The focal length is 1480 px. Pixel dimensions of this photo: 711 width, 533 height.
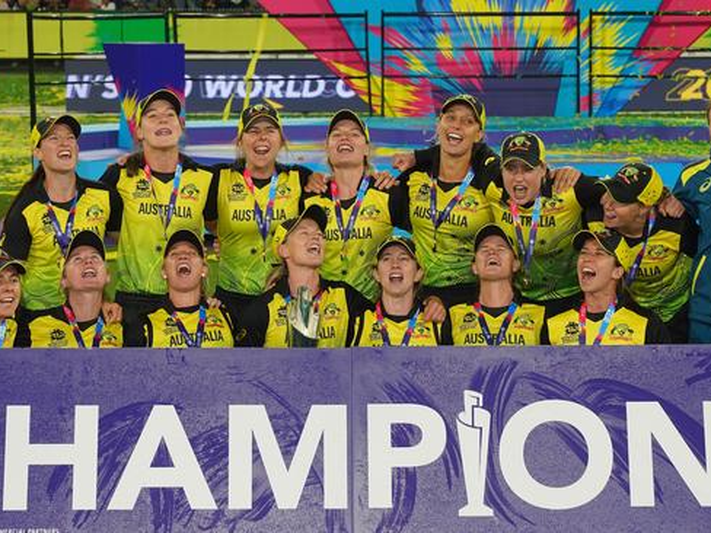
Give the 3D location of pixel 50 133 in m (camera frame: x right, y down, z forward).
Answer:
(-1.61, -0.70, 7.82)

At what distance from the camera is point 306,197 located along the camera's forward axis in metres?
8.14

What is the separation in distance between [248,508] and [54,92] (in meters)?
22.2

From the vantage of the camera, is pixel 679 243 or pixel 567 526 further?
pixel 679 243

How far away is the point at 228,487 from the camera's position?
6.13m

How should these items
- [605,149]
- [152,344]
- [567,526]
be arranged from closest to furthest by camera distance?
1. [567,526]
2. [152,344]
3. [605,149]

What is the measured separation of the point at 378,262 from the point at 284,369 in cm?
128

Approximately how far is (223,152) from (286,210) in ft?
32.9

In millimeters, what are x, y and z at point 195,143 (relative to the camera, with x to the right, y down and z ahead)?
(-2055, -1586, 19079)

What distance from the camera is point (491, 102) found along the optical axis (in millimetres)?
20564

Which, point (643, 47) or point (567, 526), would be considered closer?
point (567, 526)

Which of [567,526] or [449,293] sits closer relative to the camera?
[567,526]

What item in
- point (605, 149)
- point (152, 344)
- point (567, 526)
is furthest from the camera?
point (605, 149)

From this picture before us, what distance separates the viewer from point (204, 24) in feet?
93.5

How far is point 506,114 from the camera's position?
2053 centimetres

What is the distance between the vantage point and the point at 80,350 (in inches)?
247

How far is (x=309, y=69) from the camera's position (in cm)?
2327

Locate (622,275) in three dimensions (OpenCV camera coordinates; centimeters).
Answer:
(131, 5, 724)

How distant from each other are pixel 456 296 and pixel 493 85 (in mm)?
12666

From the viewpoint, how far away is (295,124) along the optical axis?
2044cm

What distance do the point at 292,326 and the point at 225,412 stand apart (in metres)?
0.59

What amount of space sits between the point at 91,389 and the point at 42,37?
2471 cm

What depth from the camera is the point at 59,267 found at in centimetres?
794
